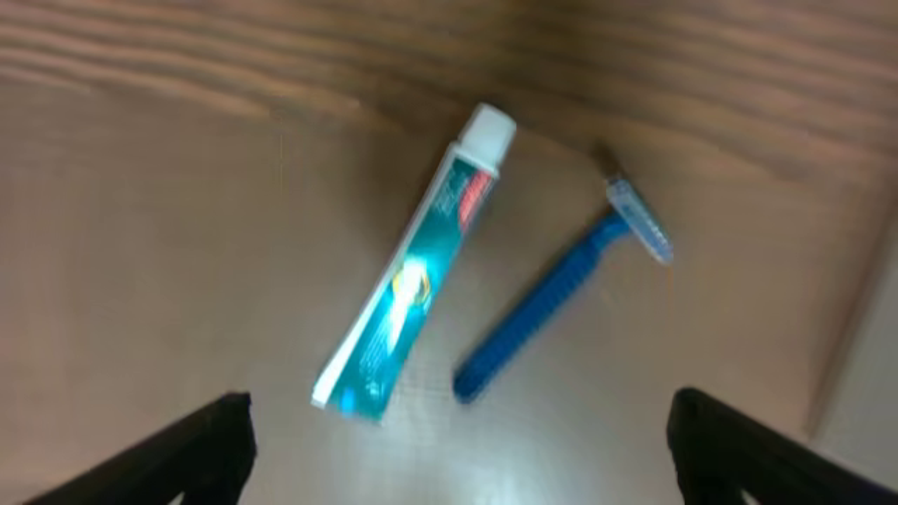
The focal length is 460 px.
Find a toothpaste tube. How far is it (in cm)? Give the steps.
Position in the image: (357, 379)
Edge pixels: (342, 411), (493, 108)
Size in pixels = √((493 − 342)² + (411 − 108)²) = 339 px
Actual size ≈ 14.6 cm
Depth = focal length × actual size ÷ size in pixels = 460 × 14.6 ÷ 339 = 19.8 cm
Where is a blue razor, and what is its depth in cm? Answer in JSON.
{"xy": [632, 218], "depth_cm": 20.0}
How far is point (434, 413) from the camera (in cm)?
20.9
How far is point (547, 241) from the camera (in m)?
0.20
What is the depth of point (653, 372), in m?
0.21
